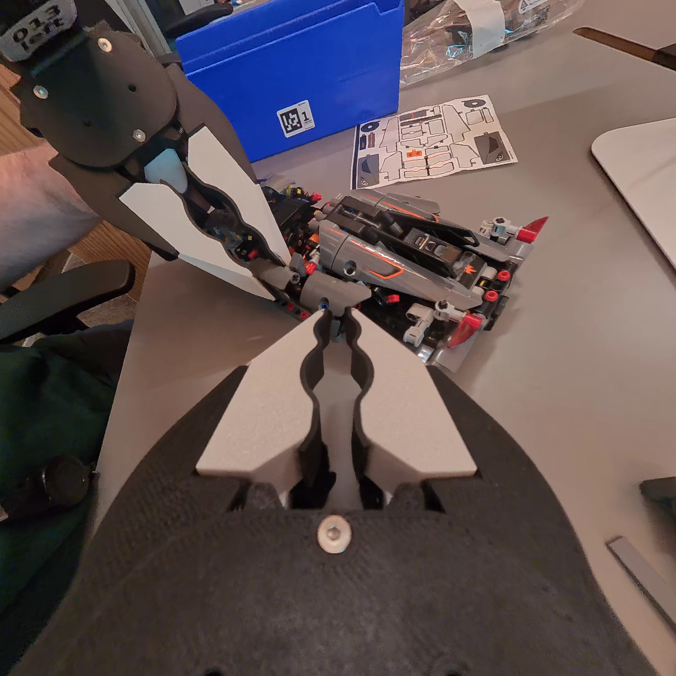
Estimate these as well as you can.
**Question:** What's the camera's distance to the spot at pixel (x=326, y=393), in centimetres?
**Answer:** It's about 19.3 cm away.

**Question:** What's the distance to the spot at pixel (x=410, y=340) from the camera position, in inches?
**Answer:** 6.2 in.

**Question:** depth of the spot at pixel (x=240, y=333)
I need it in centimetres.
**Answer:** Looks like 23.7 cm.

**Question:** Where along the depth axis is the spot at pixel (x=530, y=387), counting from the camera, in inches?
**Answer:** 6.6 in from the camera.

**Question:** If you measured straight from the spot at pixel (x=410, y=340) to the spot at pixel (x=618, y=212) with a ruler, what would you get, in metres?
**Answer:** I get 0.205 m.

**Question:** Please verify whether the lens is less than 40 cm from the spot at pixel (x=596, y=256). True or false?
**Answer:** True.

